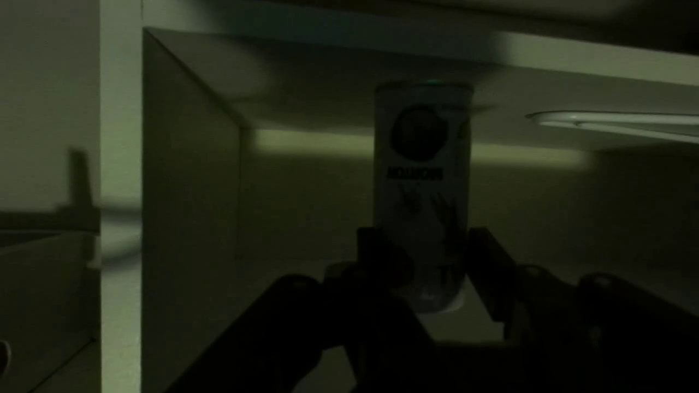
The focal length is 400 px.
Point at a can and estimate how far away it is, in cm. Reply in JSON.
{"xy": [424, 158], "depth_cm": 15.4}
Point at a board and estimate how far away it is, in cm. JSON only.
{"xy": [573, 54], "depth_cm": 16.2}
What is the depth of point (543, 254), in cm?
59.6
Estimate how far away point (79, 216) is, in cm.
49.9
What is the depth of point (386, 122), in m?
0.162
